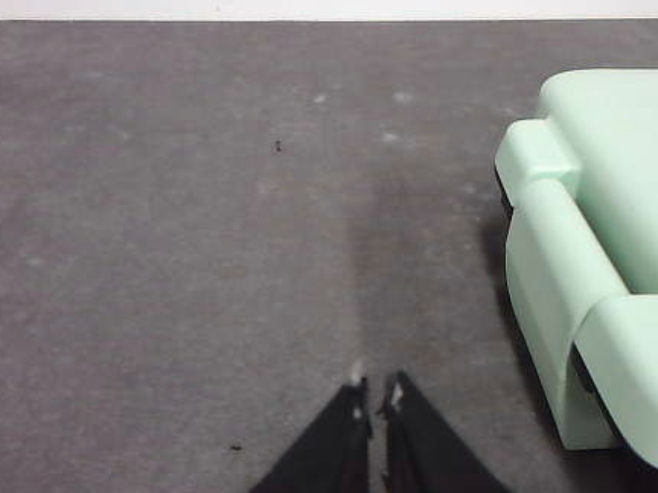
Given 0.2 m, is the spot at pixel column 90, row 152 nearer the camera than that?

no

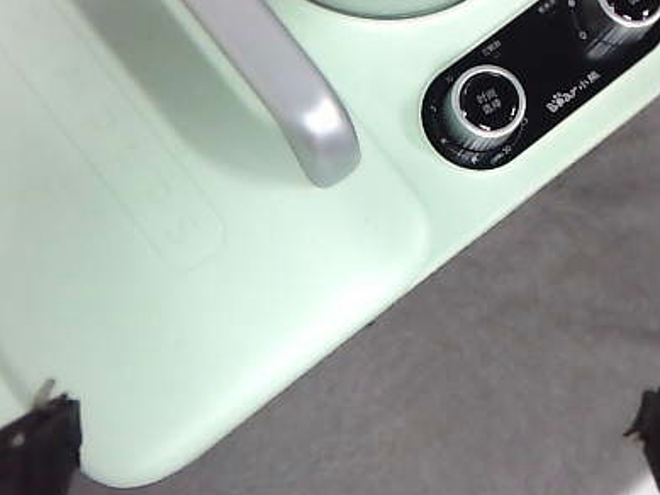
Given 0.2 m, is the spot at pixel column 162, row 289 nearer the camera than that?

no

